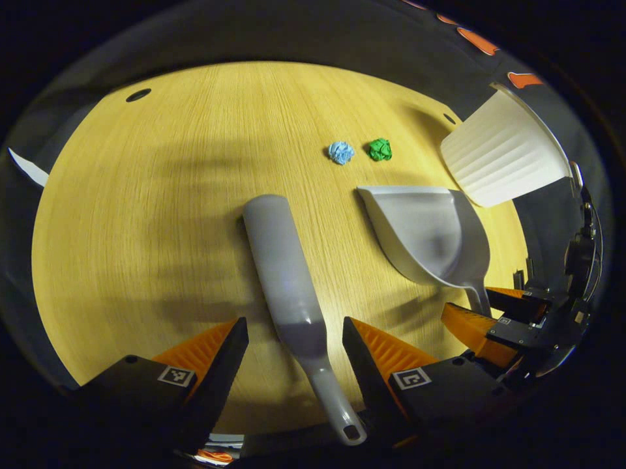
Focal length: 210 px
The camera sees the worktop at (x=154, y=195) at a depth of 169 mm.
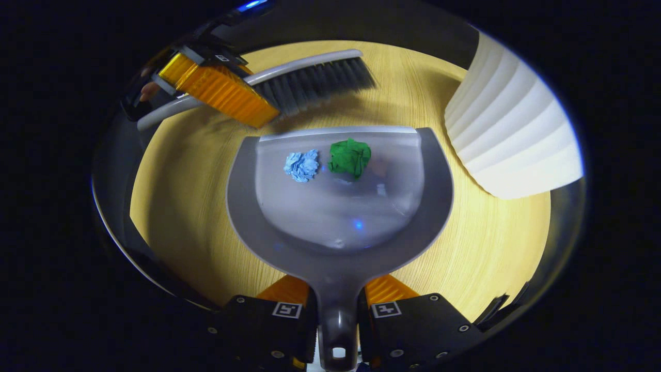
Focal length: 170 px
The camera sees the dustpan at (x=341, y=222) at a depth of 154 mm.
